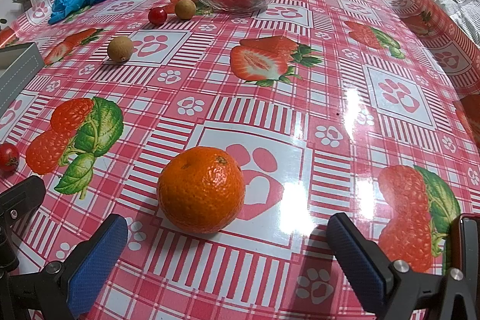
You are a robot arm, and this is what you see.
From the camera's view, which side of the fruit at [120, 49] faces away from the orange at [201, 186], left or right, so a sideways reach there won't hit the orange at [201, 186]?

left

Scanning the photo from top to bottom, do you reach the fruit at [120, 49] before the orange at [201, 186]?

yes

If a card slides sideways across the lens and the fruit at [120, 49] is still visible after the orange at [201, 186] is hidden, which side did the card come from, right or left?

right

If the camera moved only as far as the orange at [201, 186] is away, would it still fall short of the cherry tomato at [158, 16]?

yes

